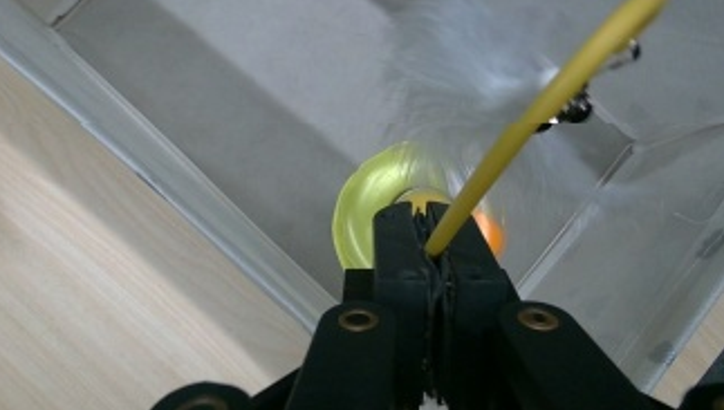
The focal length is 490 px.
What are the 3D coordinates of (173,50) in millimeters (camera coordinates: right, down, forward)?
(-161, -133, 424)

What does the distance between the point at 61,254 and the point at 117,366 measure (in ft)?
0.34

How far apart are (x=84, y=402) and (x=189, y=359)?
90mm

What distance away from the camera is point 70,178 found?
0.41 meters

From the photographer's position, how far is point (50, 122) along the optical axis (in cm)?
42.1

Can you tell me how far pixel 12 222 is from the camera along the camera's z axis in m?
0.41

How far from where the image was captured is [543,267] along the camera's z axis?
1.318ft

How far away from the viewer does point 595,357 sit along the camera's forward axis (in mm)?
63

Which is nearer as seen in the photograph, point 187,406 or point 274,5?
point 187,406

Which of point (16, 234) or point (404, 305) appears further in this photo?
point (16, 234)

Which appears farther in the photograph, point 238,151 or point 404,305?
point 238,151

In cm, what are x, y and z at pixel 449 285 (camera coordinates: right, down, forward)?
(1.5, 1.4, 8.4)

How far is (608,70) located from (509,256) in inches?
6.49

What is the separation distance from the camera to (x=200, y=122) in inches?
16.39

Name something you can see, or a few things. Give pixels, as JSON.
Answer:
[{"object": "thin yellow stick", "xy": [552, 108]}]

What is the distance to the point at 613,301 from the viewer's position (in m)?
0.28

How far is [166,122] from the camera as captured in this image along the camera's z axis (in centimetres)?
41.6

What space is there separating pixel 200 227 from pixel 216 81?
243mm
